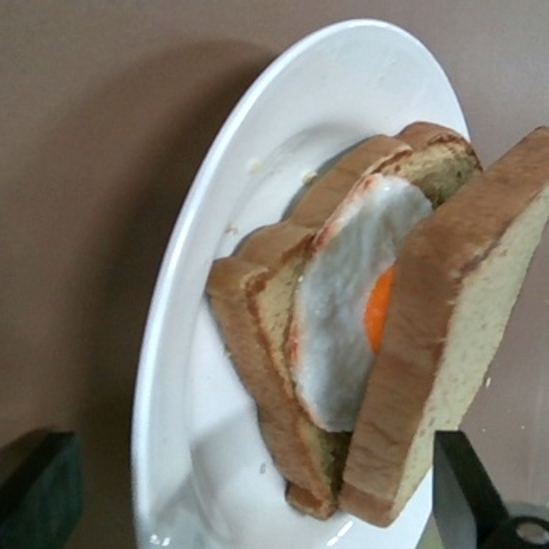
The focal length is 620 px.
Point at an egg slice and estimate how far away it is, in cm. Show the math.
Location: (343, 293)
Endpoints: (306, 408), (390, 176)
Size in pixels = √((390 − 306)² + (408 − 176)²) = 247 px
True size ≈ 7.9 cm
Depth = focal length × true size / size in pixels = 620 × 7.9 / 247 = 19.8 cm
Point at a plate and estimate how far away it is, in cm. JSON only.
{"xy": [215, 520], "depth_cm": 18.2}
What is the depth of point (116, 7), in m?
0.154
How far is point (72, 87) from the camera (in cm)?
14.6
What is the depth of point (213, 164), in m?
0.132
